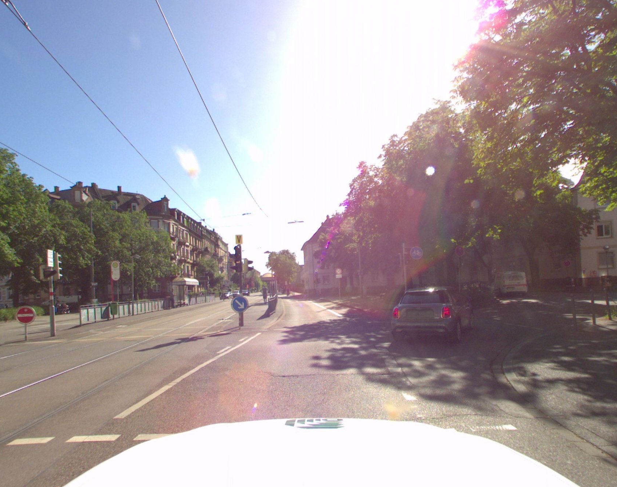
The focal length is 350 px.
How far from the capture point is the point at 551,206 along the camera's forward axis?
107 feet

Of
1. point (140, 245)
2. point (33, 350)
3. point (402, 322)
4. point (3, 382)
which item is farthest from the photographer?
point (140, 245)

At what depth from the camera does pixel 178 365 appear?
6887 millimetres

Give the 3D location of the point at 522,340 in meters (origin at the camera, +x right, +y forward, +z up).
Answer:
(5.41, 8.70, -2.43)

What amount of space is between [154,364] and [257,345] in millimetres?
2838

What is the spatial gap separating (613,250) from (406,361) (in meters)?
40.1

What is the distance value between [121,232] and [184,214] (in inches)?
1488

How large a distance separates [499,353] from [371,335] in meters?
3.79

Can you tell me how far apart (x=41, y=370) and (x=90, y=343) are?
13.1ft

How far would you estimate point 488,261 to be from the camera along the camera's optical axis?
49465 mm

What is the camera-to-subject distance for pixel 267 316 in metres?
17.8

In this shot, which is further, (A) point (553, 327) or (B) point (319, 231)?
(B) point (319, 231)

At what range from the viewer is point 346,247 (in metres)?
51.0

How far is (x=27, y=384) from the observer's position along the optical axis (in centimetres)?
597

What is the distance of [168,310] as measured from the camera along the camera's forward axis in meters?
27.2

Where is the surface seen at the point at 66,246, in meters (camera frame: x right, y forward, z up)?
(-20.68, 30.51, -0.35)

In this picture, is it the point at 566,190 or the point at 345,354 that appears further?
the point at 566,190

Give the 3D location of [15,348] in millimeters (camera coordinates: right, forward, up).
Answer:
(-9119, 10763, -3239)

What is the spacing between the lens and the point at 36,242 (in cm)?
2921

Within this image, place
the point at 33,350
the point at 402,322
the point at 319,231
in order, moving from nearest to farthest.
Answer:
the point at 402,322, the point at 33,350, the point at 319,231

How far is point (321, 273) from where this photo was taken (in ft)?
228

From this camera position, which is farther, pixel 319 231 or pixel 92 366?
pixel 319 231

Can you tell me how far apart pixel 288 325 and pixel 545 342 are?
8869 millimetres
